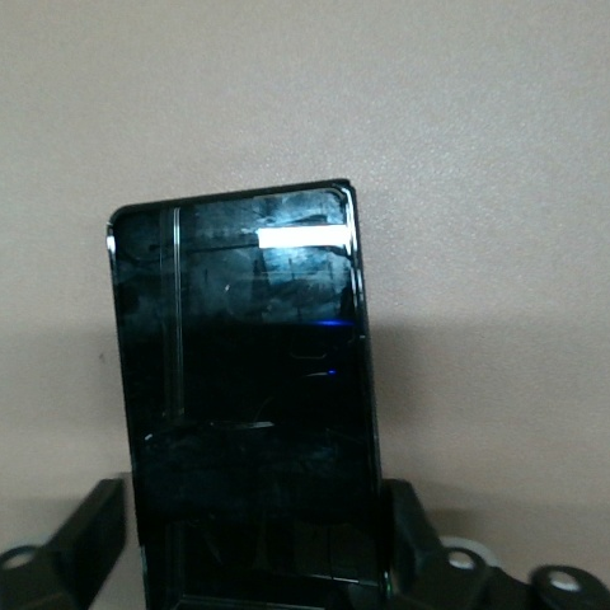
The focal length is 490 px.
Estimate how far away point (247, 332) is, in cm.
12.7
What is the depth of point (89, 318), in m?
0.150
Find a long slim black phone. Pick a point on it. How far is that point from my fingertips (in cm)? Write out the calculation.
Where the fingertips would meet: pixel (255, 496), depth: about 16.4 cm
Long slim black phone: pixel (238, 286), depth: about 12.6 cm
Ahead = object depth - fingertip depth = 12.6 - 16.4 = -3.8 cm
Right of the fingertips: about -0.2 cm
Down from the fingertips: about -6.8 cm
Total distance = sqrt(ahead^2 + right^2 + down^2) = sqrt((-3.8)^2 + (-0.2)^2 + (-6.8)^2) = 7.8 cm
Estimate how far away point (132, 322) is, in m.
0.132
